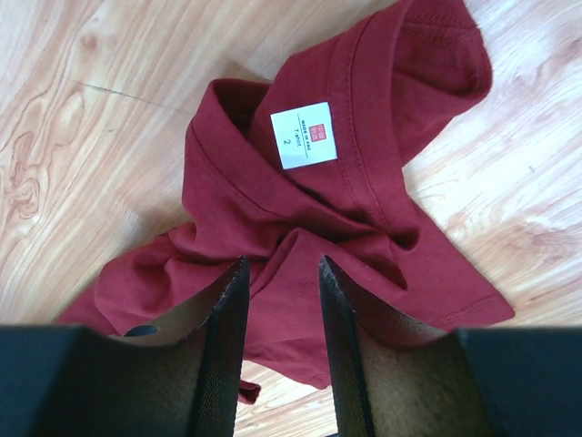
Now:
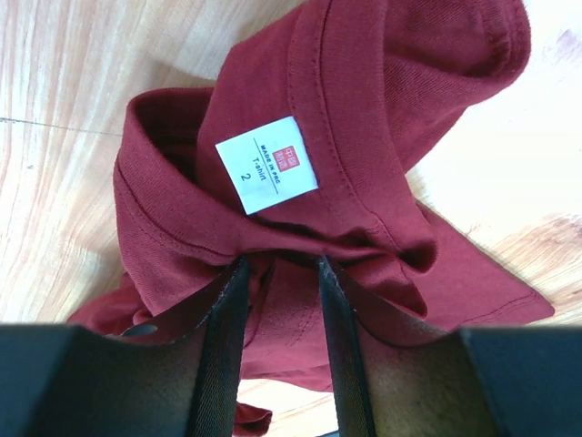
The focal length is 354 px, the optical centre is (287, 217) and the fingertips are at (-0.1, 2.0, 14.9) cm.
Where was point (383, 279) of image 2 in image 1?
[375, 255]
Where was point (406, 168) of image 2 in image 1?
[402, 163]
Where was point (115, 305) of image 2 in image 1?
[152, 252]
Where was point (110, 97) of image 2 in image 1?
[191, 83]
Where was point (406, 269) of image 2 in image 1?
[393, 246]
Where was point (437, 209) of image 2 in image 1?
[423, 206]
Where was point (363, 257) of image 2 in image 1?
[361, 232]
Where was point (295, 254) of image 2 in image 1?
[309, 217]
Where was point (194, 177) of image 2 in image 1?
[248, 139]
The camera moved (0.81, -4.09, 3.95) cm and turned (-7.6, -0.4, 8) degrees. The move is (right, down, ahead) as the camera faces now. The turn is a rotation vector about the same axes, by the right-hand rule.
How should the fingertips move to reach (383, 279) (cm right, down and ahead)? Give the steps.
Same point in image 1: (375, 255)
Lens distortion: small
Corrected for the turn = (375, 255) rotated by (7.6, 0.4, -8) degrees = (379, 195)
Disparity in y = 195 − 279 = -84 px
Pixels from centre = 195 − 217 = -22 px
Depth = (focal length × move down − pixels from centre × move ahead) / disparity = (354 × (-4.09) − (-22) × 3.95) / (-84) = (-1447.86 − (-86.9)) / (-84) = -1360.96 / (-84) = 16.2 cm
Right of the camera = (x − centre x) × depth / focal length = (383 − 287) × 16.2 / 354 = 4.4 cm
Down from the camera = (y − centre y) × depth / focal length = (279 − 217) × 16.2 / 354 = 2.8 cm
From the fingertips = (right, down, depth) − fingertips = (4.4, 2.8, 16.2) − (-0.1, 2.0, 14.9) = (4.5, 0.8, 1.3) cm
Between the fingers? maybe
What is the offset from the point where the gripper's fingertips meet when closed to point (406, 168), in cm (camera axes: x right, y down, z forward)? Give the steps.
Same point in image 1: (402, 163)
Lens distortion: small
Corrected for the turn = (402, 163) rotated by (7.6, 0.4, -8) degrees = (396, 97)
Disparity in y = 97 − 168 = -71 px
Pixels from centre = 97 − 217 = -120 px
Depth = (focal length × move down − pixels from centre × move ahead) / disparity = (354 × (-4.09) − (-120) × 3.95) / (-71) = (-1447.86 − (-474)) / (-71) = -973.86 / (-71) = 13.7 cm
Right of the camera = (x − centre x) × depth / focal length = (406 − 287) × 13.7 / 354 = 4.6 cm
Down from the camera = (y − centre y) × depth / focal length = (168 − 217) × 13.7 / 354 = -1.9 cm
From the fingertips = (right, down, depth) − fingertips = (4.6, -1.9, 13.7) − (-0.1, 2.0, 14.9) = (4.7, -3.9, -1.2) cm
Between the fingers? no
